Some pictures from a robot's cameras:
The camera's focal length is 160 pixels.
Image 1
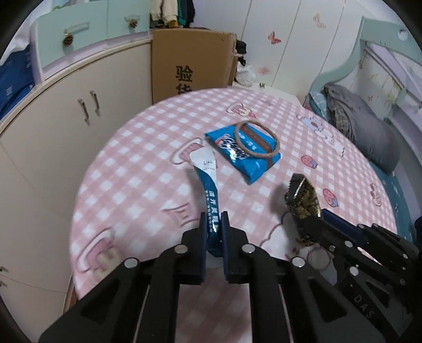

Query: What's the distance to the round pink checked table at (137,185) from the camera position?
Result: roughly 0.154 metres
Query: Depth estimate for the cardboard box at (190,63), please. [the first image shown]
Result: roughly 0.726 metres
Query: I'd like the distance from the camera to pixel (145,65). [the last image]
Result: roughly 0.728 metres
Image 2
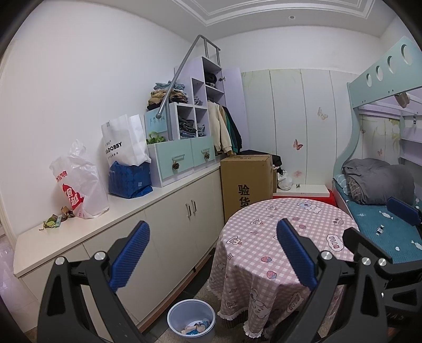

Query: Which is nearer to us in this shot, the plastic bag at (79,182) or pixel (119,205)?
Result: the plastic bag at (79,182)
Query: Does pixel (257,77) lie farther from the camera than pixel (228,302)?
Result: yes
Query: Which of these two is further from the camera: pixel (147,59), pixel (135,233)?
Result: pixel (147,59)
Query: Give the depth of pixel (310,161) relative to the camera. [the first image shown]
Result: roughly 0.218 metres
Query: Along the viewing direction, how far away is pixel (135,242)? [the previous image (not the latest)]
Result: roughly 0.120 metres
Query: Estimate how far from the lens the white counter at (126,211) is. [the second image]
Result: roughly 0.702 metres
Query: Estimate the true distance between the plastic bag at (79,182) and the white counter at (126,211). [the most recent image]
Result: roughly 0.304 metres
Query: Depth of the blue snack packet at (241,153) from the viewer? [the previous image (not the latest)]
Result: roughly 0.182 metres
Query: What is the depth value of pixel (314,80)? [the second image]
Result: roughly 1.404 metres
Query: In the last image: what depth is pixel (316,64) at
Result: roughly 1.315 metres
